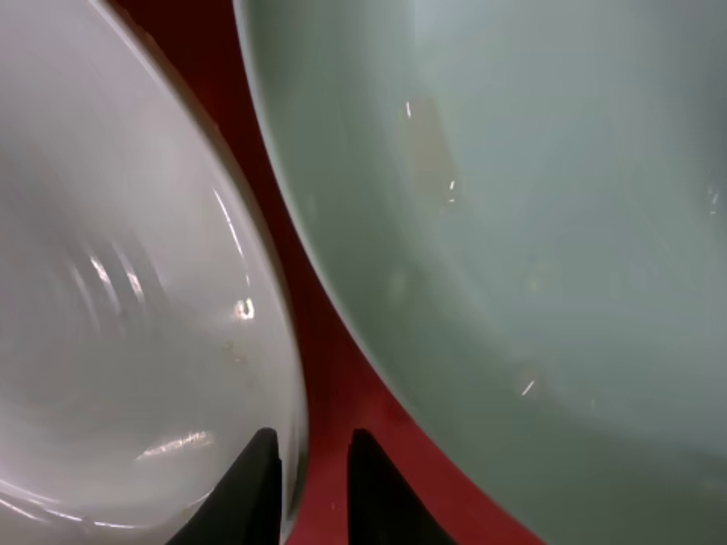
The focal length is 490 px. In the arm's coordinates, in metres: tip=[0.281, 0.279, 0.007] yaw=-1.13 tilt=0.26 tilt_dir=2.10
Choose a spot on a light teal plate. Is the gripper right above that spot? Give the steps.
Light teal plate: at (535, 150)
Spot straight below the gripper: (327, 409)
Offset right in the image: about 0.030 m
Offset up in the image: about 0.058 m
Image right, in the arm's axes = (cos(yaw), sin(yaw)) = (cos(-1.13), sin(-1.13)) = (0.427, -0.904)
Image up, in the arm's axes = (-sin(yaw), cos(yaw)) = (0.904, 0.427)
Move = offset right * image right + offset up * image up = 0.030 * (0.427, -0.904) + 0.058 * (0.904, 0.427) = (0.065, -0.002) m
Target = tip + move = (0.281, 0.279) + (0.065, -0.002) = (0.346, 0.277) m
Distance to move = sqrt(0.065^2 + (-0.002)^2) = 0.065 m
Lined up (within 0.02 m)? 0.065 >= 0.02, so no
